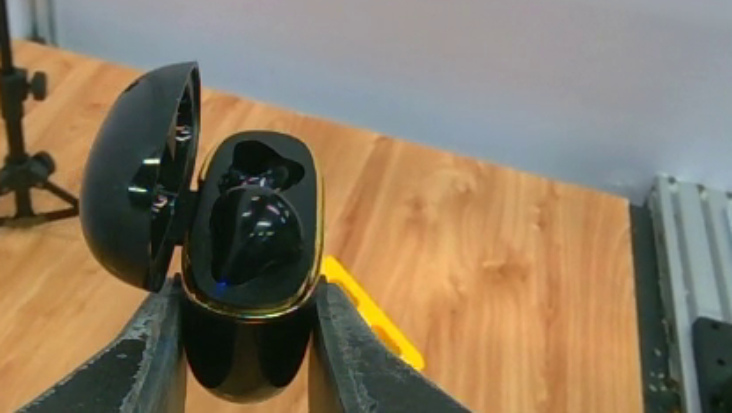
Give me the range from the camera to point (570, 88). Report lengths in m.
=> 0.816
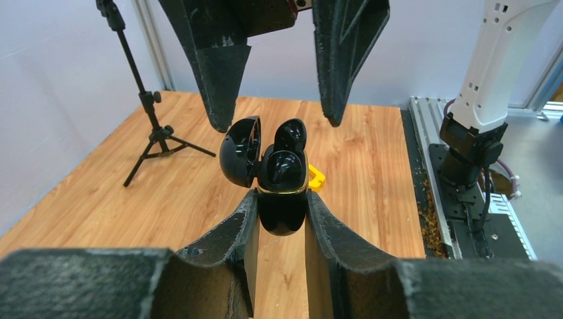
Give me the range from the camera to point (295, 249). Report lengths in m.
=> 0.457
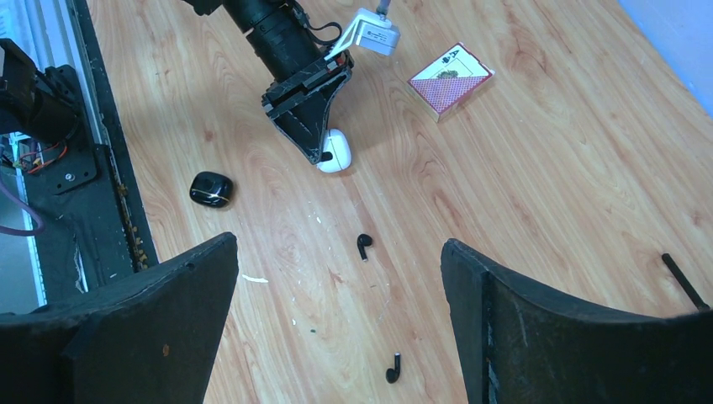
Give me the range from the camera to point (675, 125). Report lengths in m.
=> 0.441
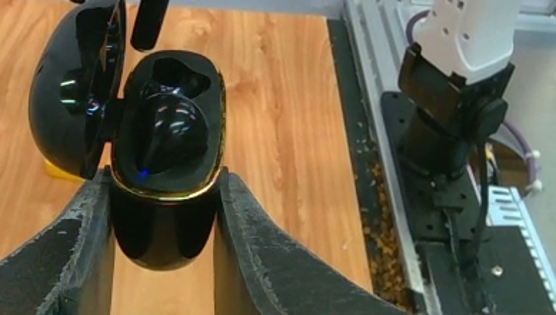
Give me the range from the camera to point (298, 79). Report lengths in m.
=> 0.740
